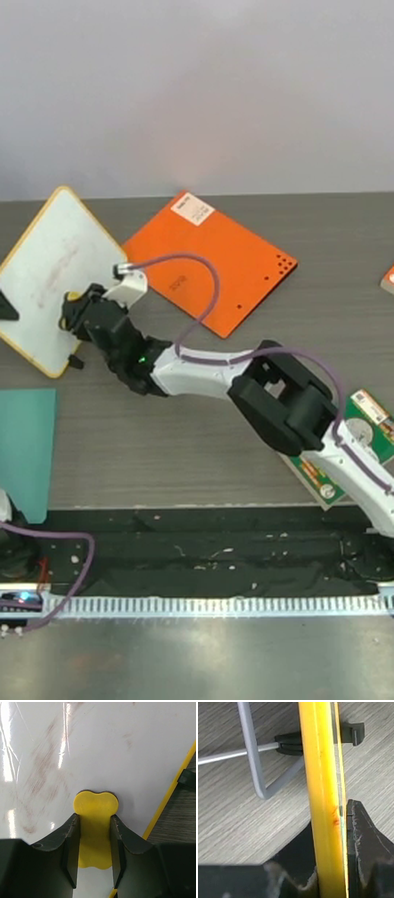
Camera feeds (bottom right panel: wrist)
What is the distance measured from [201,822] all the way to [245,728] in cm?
12.1

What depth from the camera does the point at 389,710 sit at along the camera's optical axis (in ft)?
1.024

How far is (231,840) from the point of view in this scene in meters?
0.277

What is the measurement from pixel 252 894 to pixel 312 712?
0.045m

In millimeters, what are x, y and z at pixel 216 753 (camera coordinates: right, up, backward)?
(-56, 34, -256)

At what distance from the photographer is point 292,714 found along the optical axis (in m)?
0.273

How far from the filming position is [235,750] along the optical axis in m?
0.259

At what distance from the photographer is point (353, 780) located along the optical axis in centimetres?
31.3

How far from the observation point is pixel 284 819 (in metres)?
0.292

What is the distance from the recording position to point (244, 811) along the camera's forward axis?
10.85 inches

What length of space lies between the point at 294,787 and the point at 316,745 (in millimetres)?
215

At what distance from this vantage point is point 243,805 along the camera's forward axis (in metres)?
0.274

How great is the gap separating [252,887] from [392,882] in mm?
15

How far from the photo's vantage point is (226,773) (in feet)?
0.863

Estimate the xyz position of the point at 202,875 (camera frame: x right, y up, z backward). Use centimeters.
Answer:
(-1.0, -0.8, -4.0)

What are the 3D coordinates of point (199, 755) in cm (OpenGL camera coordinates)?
(-6.6, 3.1, -25.2)

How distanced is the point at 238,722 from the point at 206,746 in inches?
1.12
